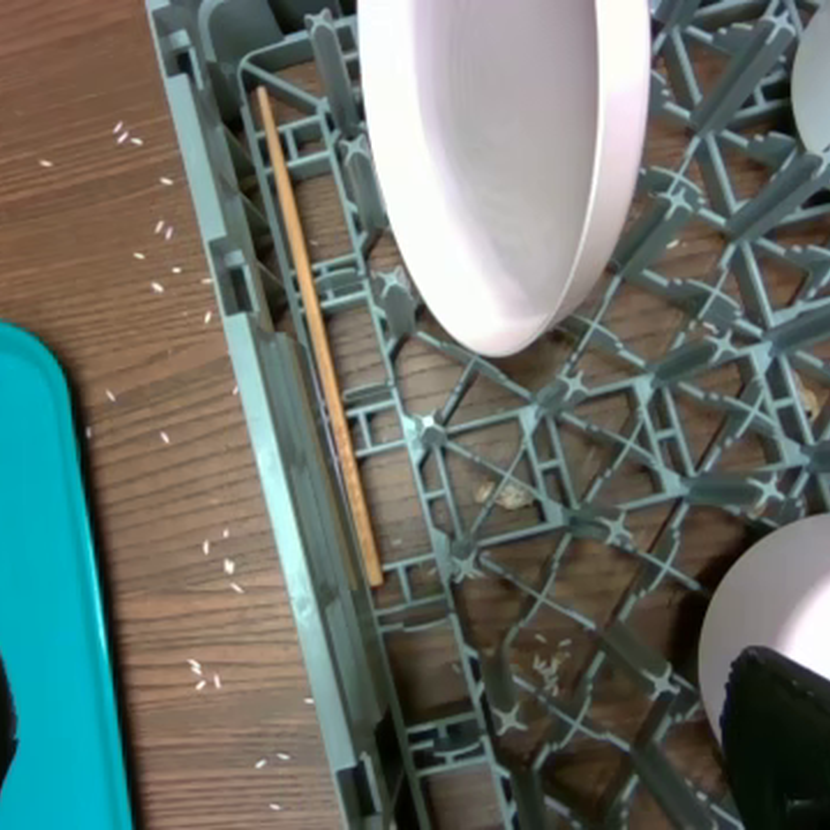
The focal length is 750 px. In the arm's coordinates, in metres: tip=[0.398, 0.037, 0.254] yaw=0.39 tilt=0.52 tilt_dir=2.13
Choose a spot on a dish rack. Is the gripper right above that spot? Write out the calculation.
Dish rack: pixel (815, 360)
Going straight down, the gripper lands at: (419, 534)
Offset right in the image ≈ 0.171 m
Offset up in the image ≈ 0.076 m
Image right, in the arm's axes = (cos(yaw), sin(yaw)) = (cos(0.39), sin(0.39)) = (0.925, 0.380)
Image up, in the arm's axes = (-sin(yaw), cos(yaw)) = (-0.380, 0.925)
Move = offset right × image right + offset up × image up = 0.171 × (0.925, 0.380) + 0.076 × (-0.380, 0.925) = (0.129, 0.135) m
Goal = tip + move = (0.398, 0.037) + (0.129, 0.135) = (0.527, 0.172) m
Distance to move = √(0.129² + 0.135²) = 0.187 m
Lined up (within 0.02 m)? 0.187 ≥ 0.02, so no
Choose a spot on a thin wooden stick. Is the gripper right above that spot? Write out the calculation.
Thin wooden stick: pixel (266, 111)
Going straight down, the gripper lands at: (419, 534)
Offset right in the image ≈ -0.073 m
Offset up in the image ≈ 0.199 m
Image right, in the arm's axes = (cos(yaw), sin(yaw)) = (cos(0.39), sin(0.39)) = (0.925, 0.380)
Image up, in the arm's axes = (-sin(yaw), cos(yaw)) = (-0.380, 0.925)
Move = offset right × image right + offset up × image up = -0.073 × (0.925, 0.380) + 0.199 × (-0.380, 0.925) = (-0.143, 0.156) m
Goal = tip + move = (0.398, 0.037) + (-0.143, 0.156) = (0.255, 0.193) m
Distance to move = √((-0.143)² + 0.156²) = 0.212 m
Lined up (within 0.02 m)? 0.212 ≥ 0.02, so no
